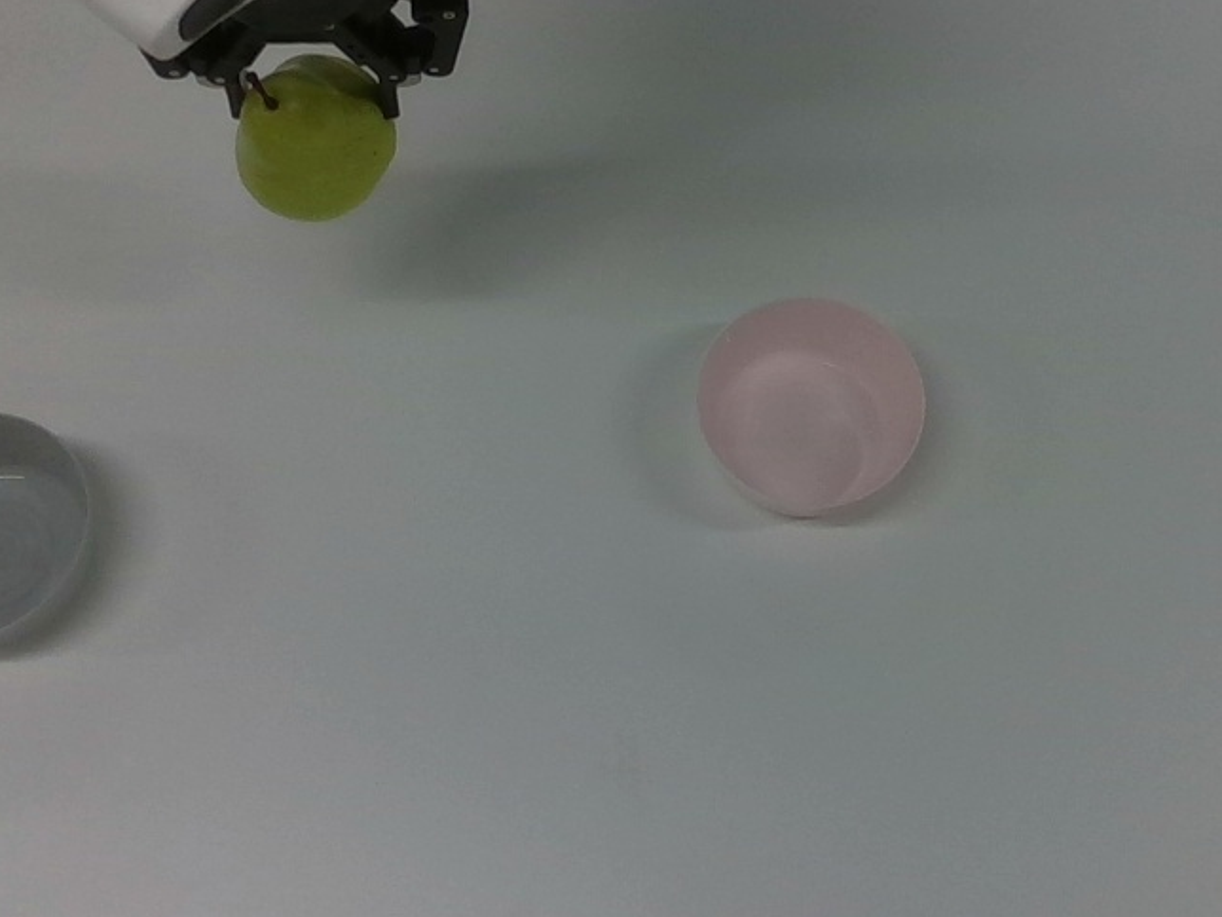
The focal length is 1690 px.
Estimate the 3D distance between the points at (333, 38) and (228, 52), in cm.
4.6
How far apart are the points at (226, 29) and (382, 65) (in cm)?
6.7
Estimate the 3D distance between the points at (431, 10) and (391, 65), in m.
0.045
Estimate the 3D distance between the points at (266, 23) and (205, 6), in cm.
7.1
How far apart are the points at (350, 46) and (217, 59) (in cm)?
5.8
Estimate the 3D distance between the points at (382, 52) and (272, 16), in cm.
8.2
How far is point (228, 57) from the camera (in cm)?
71.6
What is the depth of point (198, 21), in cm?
58.9
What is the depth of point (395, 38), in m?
0.751
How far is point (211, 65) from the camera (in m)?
0.731
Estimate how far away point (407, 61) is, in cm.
75.2
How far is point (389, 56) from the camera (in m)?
0.735
